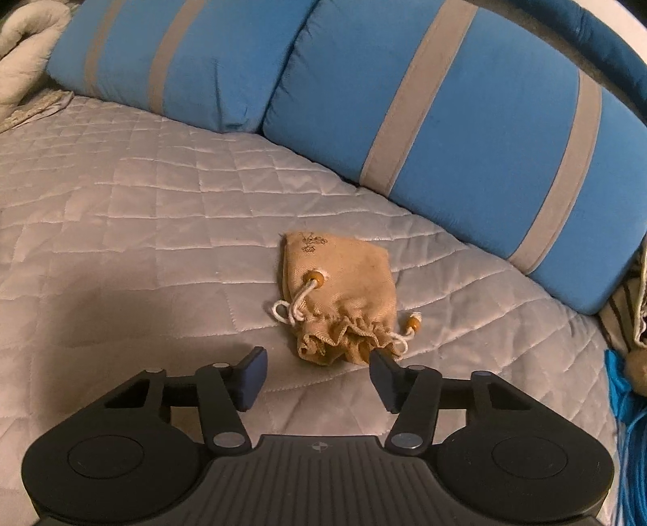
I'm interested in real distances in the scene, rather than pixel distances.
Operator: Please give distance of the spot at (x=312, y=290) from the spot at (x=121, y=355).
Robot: 0.131 metres
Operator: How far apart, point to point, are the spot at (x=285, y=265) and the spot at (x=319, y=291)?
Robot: 0.040 metres
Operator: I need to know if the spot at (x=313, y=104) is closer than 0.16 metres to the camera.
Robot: no
